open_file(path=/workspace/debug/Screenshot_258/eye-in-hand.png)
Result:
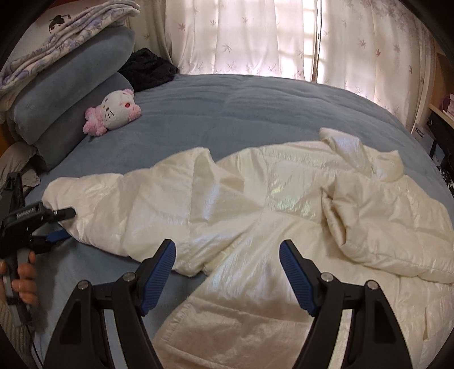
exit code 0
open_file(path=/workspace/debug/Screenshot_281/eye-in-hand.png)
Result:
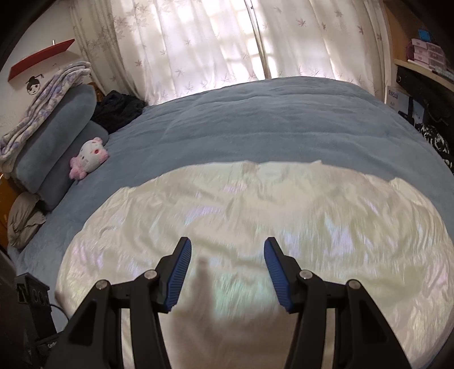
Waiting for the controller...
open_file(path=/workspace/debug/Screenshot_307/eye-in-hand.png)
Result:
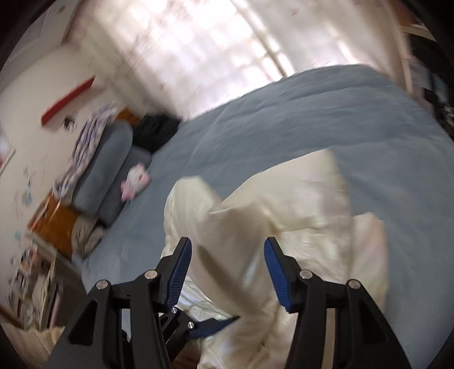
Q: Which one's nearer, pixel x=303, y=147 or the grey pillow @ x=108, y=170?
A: pixel x=303, y=147
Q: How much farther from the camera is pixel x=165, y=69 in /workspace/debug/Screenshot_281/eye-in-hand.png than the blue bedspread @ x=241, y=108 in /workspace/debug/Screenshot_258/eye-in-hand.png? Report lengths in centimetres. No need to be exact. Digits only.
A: 46
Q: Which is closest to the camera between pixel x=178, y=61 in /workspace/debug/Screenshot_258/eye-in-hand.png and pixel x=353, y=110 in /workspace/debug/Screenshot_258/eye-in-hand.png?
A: pixel x=353, y=110 in /workspace/debug/Screenshot_258/eye-in-hand.png
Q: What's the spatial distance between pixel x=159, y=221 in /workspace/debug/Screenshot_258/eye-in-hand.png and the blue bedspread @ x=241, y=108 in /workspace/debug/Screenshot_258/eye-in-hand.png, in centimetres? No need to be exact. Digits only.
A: 44
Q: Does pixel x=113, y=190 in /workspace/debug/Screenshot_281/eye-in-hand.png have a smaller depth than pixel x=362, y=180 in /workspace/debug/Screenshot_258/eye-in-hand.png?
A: no
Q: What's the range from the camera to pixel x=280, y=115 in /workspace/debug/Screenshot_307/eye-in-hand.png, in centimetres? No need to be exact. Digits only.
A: 59
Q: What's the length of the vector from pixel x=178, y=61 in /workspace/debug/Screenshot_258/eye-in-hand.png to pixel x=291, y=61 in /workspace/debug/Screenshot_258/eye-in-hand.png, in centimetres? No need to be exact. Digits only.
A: 77
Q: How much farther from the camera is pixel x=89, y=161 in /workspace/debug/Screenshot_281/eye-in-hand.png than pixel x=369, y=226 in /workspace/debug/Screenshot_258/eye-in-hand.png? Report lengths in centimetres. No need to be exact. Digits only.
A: 38
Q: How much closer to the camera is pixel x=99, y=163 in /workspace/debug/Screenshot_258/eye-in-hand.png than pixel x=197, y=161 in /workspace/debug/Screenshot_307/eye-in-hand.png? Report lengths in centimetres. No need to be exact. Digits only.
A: 37
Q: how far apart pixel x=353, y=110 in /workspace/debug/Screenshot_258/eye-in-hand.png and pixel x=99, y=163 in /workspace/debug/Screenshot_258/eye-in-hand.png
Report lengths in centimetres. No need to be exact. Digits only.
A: 93
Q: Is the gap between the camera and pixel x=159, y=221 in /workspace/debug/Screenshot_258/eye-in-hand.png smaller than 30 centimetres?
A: yes
